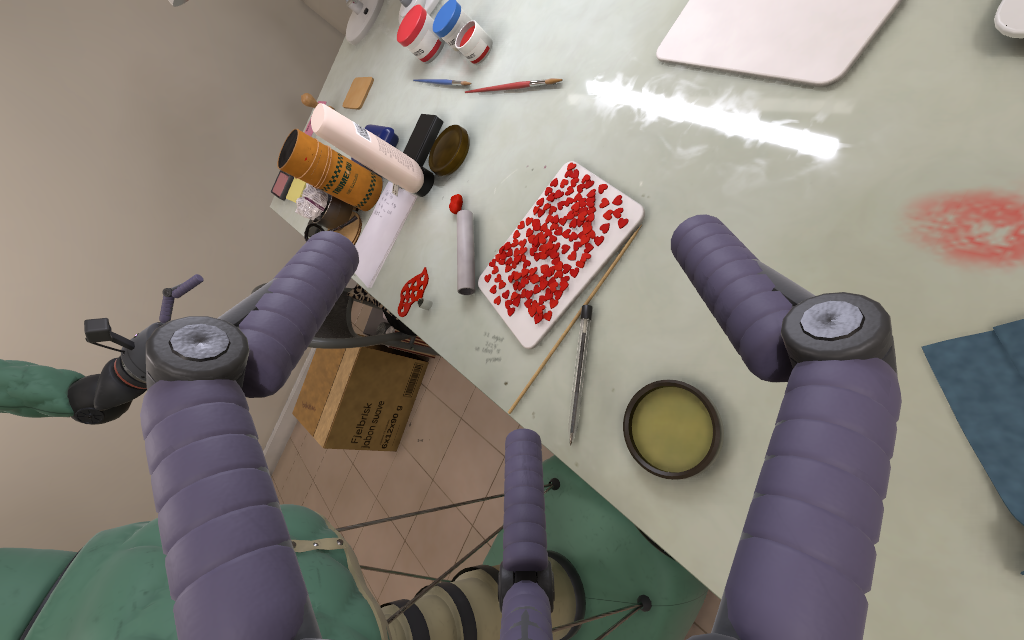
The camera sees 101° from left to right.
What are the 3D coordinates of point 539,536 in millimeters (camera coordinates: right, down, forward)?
(9, 67, 131)

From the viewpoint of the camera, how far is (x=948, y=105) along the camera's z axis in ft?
0.945

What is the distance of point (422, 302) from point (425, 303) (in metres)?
0.014

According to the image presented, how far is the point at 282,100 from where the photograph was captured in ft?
5.953

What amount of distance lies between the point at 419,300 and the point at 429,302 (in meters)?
0.016

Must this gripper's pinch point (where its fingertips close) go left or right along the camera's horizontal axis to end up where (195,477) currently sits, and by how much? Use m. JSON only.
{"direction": "left", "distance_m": 0.045}

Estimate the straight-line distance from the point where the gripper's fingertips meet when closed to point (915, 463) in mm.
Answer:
283

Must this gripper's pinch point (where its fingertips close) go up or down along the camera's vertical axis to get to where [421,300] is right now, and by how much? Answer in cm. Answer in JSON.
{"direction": "up", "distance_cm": 3.0}

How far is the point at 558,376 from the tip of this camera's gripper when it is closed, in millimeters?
315

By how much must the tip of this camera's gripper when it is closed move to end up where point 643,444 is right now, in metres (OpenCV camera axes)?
(0.109, 0.103, 0.226)

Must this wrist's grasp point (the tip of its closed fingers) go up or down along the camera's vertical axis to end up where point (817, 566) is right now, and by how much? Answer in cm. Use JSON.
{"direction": "down", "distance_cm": 2.6}

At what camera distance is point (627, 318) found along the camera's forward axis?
40.3 cm

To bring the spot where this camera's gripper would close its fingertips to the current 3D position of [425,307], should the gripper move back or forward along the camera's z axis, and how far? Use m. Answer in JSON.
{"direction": "forward", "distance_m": 0.477}

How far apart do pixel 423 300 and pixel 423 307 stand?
0.034ft

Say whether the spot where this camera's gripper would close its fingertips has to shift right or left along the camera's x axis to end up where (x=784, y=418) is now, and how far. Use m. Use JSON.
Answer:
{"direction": "right", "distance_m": 0.039}

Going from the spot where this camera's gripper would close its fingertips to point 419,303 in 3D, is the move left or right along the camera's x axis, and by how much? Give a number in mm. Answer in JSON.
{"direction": "left", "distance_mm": 135}

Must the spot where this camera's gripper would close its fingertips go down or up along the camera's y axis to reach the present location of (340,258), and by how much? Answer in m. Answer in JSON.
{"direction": "up", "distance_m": 0.018}

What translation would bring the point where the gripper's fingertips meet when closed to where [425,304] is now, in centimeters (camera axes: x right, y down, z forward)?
(-12.5, -2.4, 47.4)

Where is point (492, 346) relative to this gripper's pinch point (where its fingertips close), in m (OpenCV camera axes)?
(-0.025, 0.030, 0.380)

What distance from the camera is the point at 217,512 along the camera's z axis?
0.182 feet
